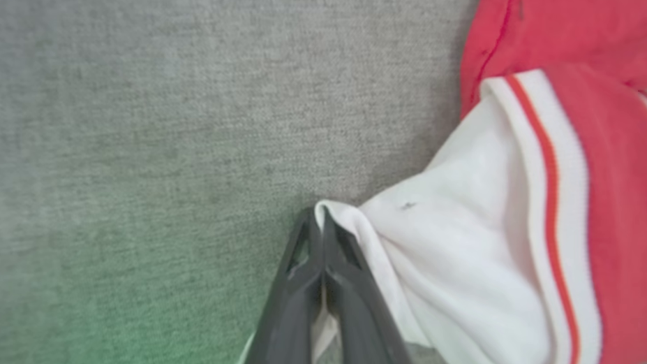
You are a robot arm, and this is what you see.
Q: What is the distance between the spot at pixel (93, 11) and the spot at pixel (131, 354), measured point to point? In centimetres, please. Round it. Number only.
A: 9
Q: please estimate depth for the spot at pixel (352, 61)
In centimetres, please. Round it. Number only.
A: 10
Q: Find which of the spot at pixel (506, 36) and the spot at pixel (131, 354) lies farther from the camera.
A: spot at pixel (506, 36)
